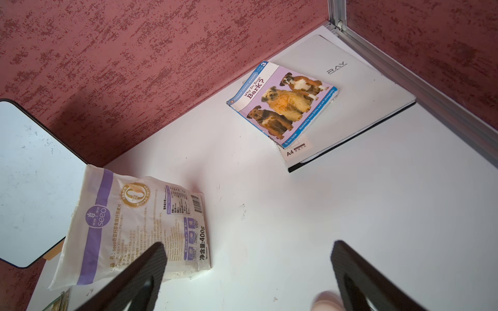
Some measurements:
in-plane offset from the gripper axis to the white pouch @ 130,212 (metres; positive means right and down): [-0.180, +0.109]
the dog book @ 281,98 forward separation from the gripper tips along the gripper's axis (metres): 0.344
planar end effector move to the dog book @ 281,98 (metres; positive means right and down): [+0.076, -0.012]
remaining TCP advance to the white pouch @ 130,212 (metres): 0.138
